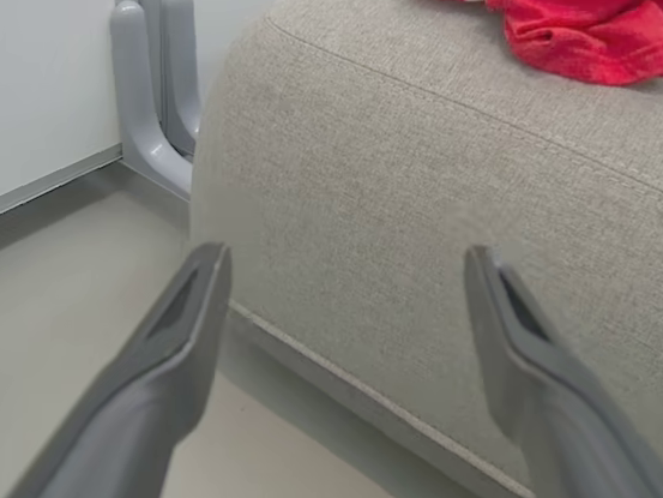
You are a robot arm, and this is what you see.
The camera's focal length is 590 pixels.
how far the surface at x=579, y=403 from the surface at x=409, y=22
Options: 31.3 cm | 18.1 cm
31.3 cm
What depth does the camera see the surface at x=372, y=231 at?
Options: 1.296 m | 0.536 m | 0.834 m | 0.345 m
0.345 m
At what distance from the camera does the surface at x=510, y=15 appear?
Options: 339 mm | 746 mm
339 mm
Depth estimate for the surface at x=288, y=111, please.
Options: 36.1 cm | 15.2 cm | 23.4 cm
36.1 cm
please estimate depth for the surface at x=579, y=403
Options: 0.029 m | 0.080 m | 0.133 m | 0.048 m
0.080 m
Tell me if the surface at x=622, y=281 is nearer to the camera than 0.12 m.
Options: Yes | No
No
